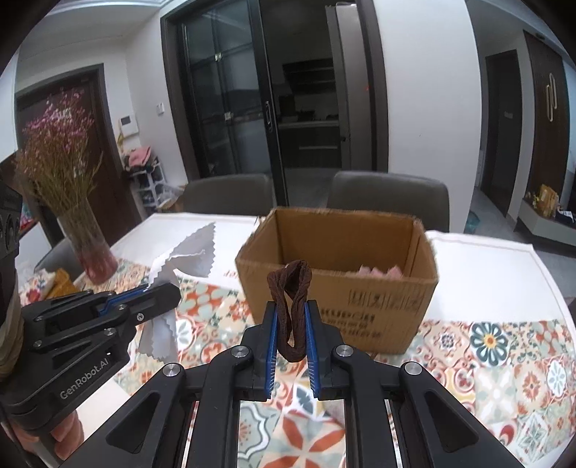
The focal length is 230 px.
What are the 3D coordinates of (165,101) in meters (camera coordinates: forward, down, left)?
(1.425, -1.110, 1.004)

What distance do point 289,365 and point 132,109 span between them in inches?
93.85

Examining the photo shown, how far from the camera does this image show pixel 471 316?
0.933ft

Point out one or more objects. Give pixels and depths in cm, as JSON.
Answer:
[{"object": "tablecloth", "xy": [481, 260], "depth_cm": 39.3}, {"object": "cardboard box", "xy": [360, 289], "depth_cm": 21.8}]

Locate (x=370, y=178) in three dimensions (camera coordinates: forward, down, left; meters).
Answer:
(0.613, -0.164, -0.237)

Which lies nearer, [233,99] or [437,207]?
[437,207]

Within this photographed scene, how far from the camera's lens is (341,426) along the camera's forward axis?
0.643 ft

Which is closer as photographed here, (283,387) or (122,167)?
(283,387)

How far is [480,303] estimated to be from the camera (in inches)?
11.85

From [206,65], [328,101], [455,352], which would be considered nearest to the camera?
[455,352]

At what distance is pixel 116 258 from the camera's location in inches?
24.05

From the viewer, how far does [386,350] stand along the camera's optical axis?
264mm

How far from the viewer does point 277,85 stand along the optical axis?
2.983 m

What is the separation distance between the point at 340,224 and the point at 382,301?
0.159m

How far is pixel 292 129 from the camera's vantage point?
3.191 m

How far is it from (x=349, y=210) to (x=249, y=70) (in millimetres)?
1291

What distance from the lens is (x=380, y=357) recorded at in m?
0.270

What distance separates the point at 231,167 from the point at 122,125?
119.6 centimetres
